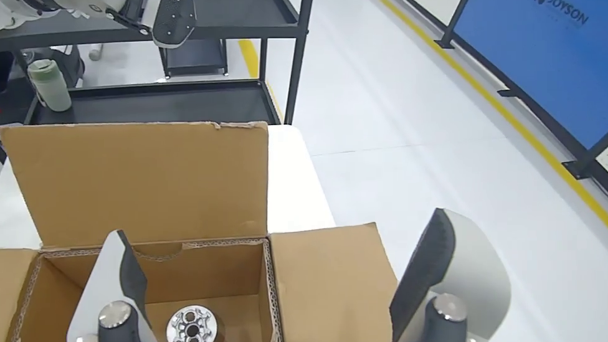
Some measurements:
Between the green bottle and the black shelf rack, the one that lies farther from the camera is the green bottle.
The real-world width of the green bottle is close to 89 millimetres.
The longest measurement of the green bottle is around 164 millimetres.
